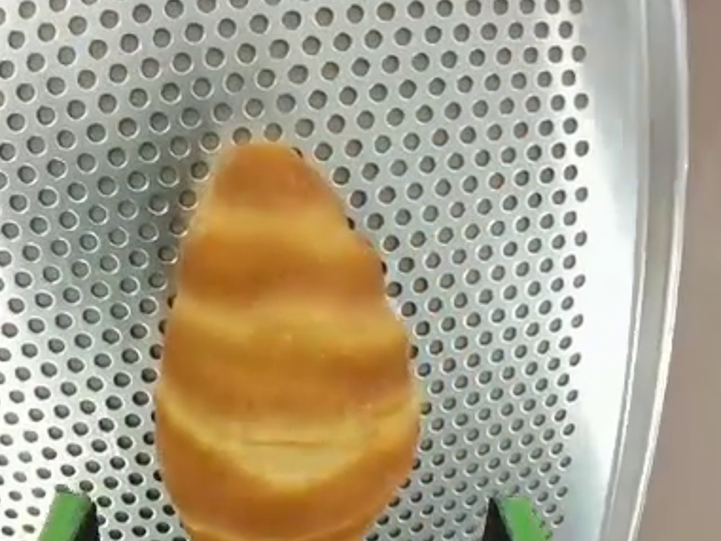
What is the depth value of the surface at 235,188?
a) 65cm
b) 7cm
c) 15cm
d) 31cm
c
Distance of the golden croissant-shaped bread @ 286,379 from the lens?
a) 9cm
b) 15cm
b
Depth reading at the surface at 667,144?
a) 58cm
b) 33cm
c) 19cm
c
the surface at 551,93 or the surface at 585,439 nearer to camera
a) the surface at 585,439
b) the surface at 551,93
b
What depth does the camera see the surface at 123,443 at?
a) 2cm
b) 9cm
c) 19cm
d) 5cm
c
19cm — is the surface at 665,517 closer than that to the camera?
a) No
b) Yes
a
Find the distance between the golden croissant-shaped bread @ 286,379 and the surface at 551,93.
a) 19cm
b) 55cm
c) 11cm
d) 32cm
c
